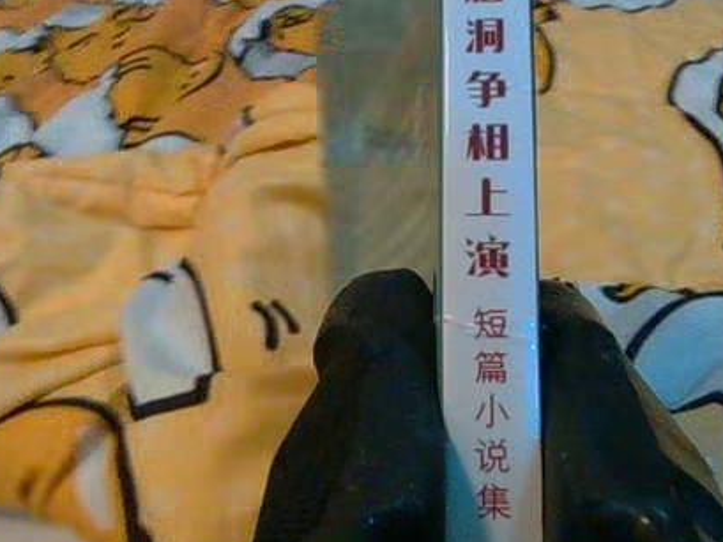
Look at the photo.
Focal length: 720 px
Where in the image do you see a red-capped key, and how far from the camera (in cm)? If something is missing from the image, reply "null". null
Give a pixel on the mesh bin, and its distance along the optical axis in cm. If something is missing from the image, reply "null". null
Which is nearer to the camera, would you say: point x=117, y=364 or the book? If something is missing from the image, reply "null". The book
